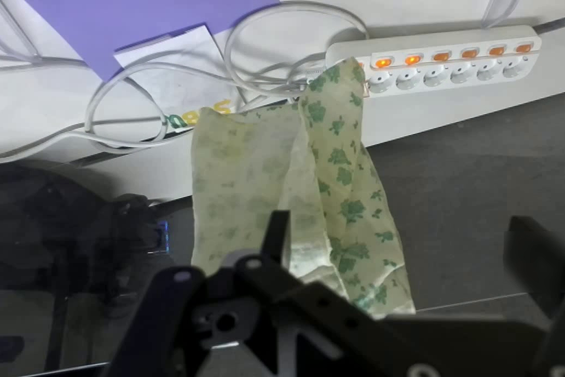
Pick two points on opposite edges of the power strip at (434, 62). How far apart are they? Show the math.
Physical size ~ 8.3 cm
Edges: (431, 33), (437, 90)
Size in pixels = sqrt((437 - 431)**2 + (90 - 33)**2) = 57 px
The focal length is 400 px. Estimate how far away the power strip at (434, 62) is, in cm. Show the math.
Depth = focal length * physical size / size in pixels = 400 * 8.3 / 57 = 58.2 cm
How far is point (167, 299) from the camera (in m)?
0.098
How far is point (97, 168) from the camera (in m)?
0.689
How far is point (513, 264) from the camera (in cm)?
15.5
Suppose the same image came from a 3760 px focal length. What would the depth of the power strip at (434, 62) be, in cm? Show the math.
Depth = focal length * physical size / size in pixels = 3760 * 8.3 / 57 = 547.5 cm
